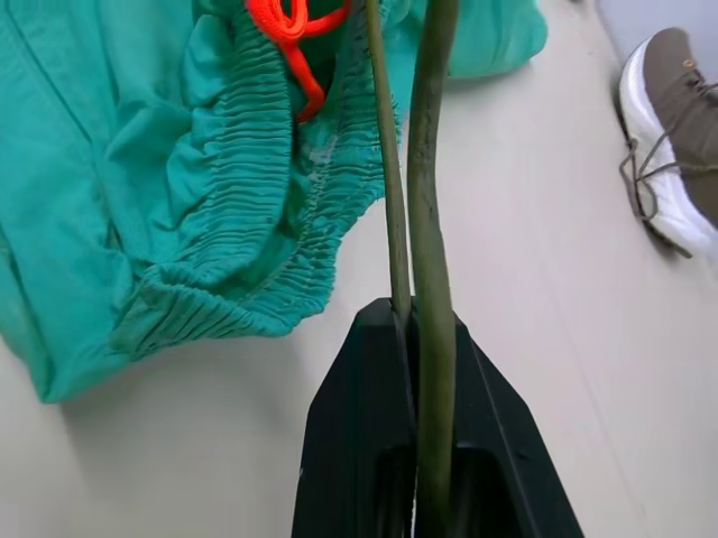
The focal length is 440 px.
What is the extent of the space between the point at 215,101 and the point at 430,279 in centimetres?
12.6

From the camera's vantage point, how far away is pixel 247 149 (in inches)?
5.94

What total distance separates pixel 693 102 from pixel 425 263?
515mm

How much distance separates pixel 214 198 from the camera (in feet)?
0.49

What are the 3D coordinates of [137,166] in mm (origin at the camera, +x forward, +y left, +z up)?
(148, 74, 35)

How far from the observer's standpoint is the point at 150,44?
15.8 cm

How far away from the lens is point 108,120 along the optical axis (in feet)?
0.48

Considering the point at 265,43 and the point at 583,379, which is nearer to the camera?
the point at 265,43

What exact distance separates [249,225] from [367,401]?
0.10 meters

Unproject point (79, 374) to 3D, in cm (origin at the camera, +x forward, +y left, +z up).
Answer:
(11.9, 7.5, -2.9)

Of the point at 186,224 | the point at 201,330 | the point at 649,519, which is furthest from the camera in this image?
the point at 649,519

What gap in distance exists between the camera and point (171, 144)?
15.5 cm

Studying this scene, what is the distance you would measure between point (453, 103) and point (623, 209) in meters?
0.24

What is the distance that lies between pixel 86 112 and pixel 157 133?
2.2 cm

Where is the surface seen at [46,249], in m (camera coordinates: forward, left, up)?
(0.124, 0.088, 0.006)

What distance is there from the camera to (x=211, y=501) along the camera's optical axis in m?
0.14

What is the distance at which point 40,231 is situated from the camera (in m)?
0.12

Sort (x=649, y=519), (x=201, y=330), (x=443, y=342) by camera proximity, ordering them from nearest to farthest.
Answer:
(x=443, y=342) < (x=201, y=330) < (x=649, y=519)

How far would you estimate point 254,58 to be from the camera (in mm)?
156

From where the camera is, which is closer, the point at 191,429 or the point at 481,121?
the point at 191,429

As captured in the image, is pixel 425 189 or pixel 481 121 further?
pixel 481 121

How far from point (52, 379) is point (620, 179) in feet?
1.64

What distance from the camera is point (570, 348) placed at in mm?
297
